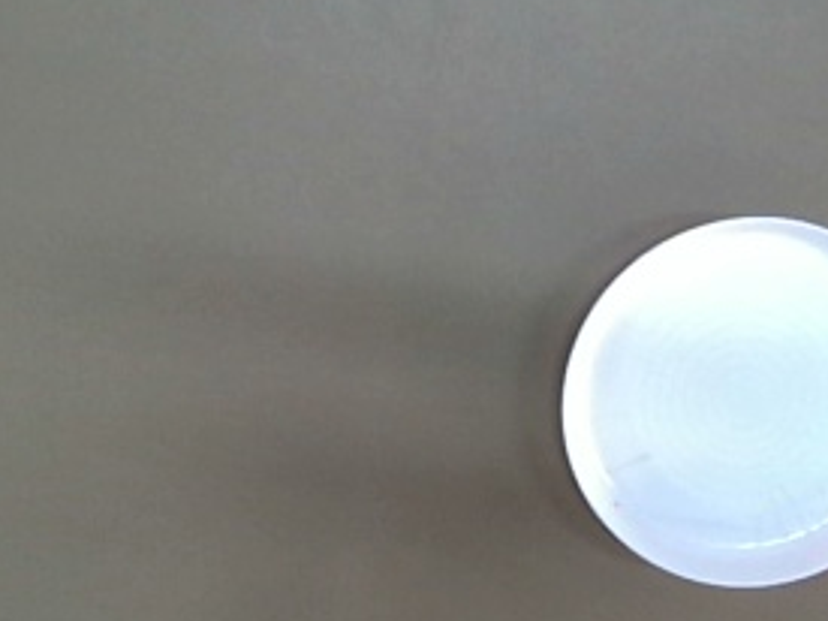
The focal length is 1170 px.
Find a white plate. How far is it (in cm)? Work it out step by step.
Pixel: (754, 384)
Edge pixels: (752, 218), (752, 586)
Span in the image = 586 − 218 = 368 px
Physical span ≈ 18.6 cm
Depth = focal length × physical span / span in the image = 1170 × 18.6 / 368 = 59.1 cm
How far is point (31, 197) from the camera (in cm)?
56.8
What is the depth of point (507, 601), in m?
0.602
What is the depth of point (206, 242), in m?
0.572
